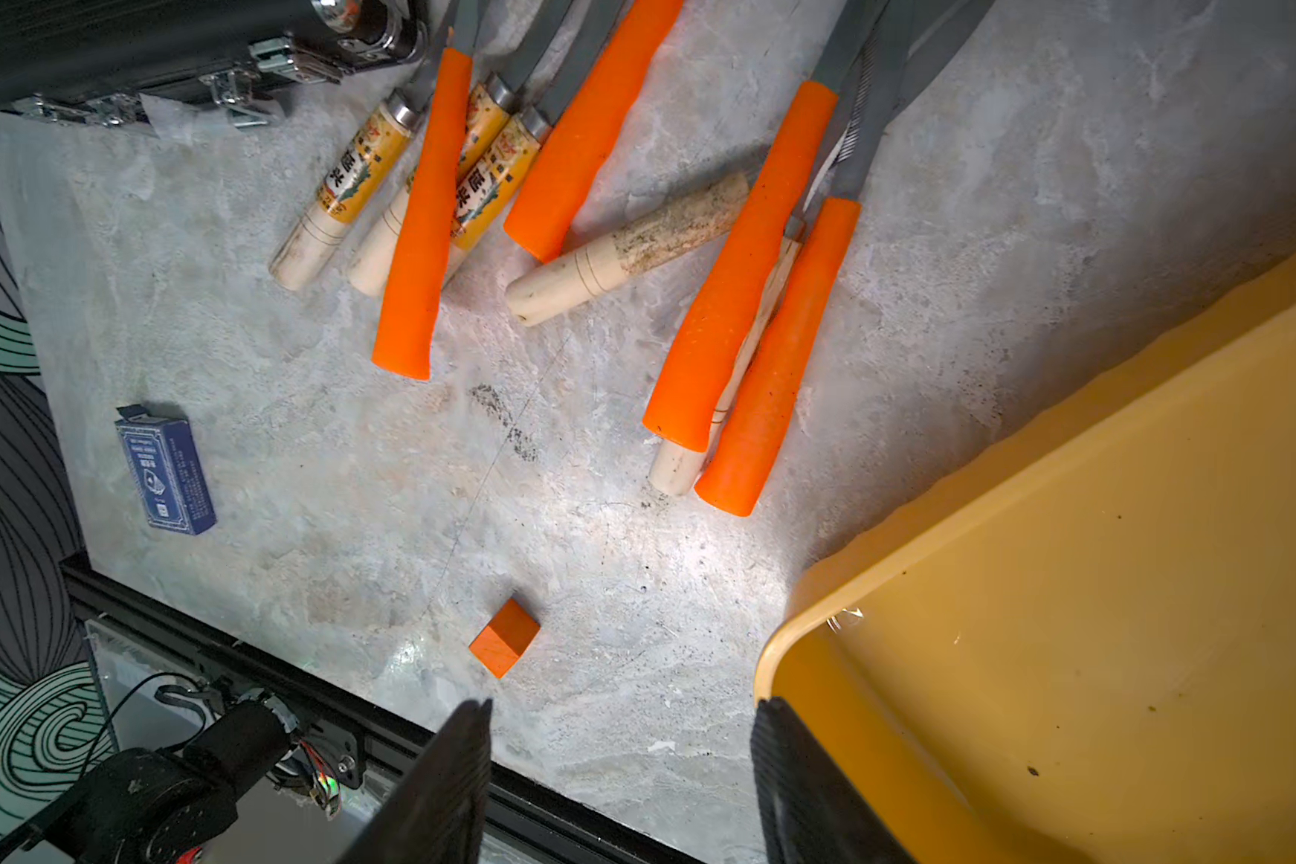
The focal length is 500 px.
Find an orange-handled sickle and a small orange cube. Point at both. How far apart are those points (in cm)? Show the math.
Orange-handled sickle: at (551, 199), depth ≈ 24.3 cm
Small orange cube: at (511, 630), depth ≈ 33.3 cm
Difference in the image plane ≈ 22.9 cm
Depth difference = 33.3 - 24.3 = 9.0 cm
Distance = sqrt(difference in the image plane^2 + depth difference^2) = sqrt(22.9^2 + 9.0^2) = 24.6 cm
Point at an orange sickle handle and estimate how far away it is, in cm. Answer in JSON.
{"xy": [734, 478], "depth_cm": 25.1}
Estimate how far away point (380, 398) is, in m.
0.337
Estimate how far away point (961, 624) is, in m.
0.247
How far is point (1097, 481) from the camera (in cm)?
21.3
